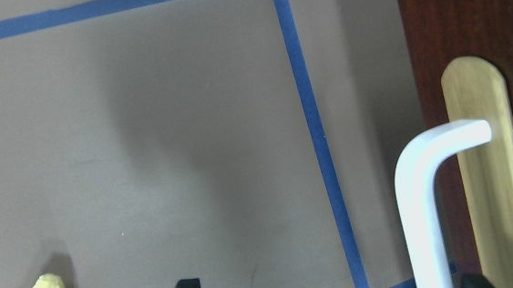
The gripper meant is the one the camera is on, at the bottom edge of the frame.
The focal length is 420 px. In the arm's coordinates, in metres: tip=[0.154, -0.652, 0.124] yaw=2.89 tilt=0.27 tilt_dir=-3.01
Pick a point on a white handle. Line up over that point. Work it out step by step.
White handle: pixel (440, 142)
Spot straight below the gripper: (267, 218)
Gap right in the image ≈ 0.030 m
Gap up in the image ≈ 0.055 m
Image right, in the arm's axes = (cos(yaw), sin(yaw)) = (cos(2.89), sin(2.89)) = (-0.969, 0.249)
Image up, in the arm's axes = (-sin(yaw), cos(yaw)) = (-0.249, -0.969)
Move = gap right · image right + gap up · image up = 0.030 · (-0.969, 0.249) + 0.055 · (-0.249, -0.969) = (-0.043, -0.046) m
Goal = tip + move = (0.154, -0.652) + (-0.043, -0.046) = (0.111, -0.698) m
Distance to move = √((-0.043)² + (-0.046)²) = 0.063 m
Lined up before the move (within 0.02 m)? 0.063 ≥ 0.02, so no
